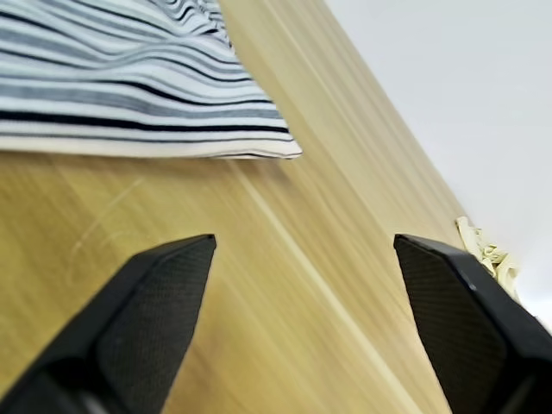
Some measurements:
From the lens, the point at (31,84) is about 10.3 centimetres away.
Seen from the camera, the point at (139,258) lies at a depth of 6.7 centimetres.
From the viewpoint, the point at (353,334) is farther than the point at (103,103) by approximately 6.6 centimetres.
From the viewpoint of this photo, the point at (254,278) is 15.0 centimetres away.
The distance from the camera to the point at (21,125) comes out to 9.6 centimetres.
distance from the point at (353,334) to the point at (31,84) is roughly 21.6 centimetres
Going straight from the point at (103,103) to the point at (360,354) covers 20.5 centimetres.
